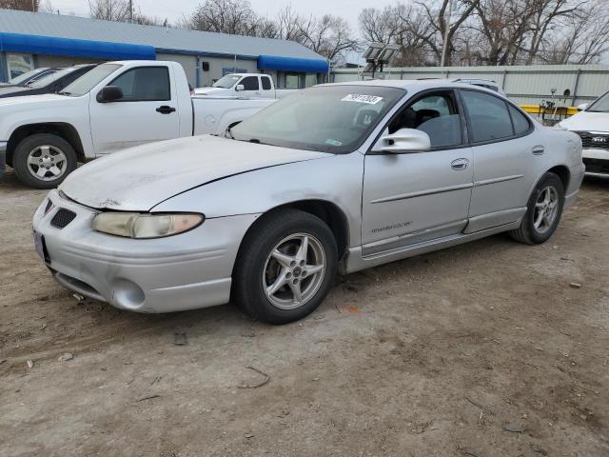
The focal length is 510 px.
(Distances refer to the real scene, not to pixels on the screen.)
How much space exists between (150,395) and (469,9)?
148ft

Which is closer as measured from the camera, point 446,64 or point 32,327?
point 32,327

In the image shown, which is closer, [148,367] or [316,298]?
[148,367]

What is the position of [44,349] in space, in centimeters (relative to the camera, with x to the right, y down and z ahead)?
(-149, 70, 295)

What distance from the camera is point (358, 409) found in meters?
2.53

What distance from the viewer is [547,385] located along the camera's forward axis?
2818mm

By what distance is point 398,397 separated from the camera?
264cm

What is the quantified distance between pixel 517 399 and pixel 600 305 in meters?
1.74

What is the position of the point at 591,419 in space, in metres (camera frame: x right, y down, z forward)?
(1.42, 0.95, 2.55)

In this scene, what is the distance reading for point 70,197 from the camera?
10.5 ft

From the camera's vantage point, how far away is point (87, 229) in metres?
2.91

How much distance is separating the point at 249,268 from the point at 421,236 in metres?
1.58

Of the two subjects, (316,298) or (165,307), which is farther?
(316,298)

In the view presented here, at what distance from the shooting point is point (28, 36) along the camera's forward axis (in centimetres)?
2269

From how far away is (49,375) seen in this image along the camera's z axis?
271cm

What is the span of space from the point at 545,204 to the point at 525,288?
4.53ft

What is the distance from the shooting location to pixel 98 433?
229 cm

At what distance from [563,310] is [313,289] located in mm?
1905

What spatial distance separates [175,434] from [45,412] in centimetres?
65

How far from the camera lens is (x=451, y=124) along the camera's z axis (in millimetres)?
4215

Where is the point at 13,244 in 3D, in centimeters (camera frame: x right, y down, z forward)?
(-269, 15, 476)

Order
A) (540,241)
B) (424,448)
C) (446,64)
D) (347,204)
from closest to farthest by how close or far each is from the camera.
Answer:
(424,448) → (347,204) → (540,241) → (446,64)

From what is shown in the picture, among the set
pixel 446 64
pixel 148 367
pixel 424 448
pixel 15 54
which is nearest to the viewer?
pixel 424 448
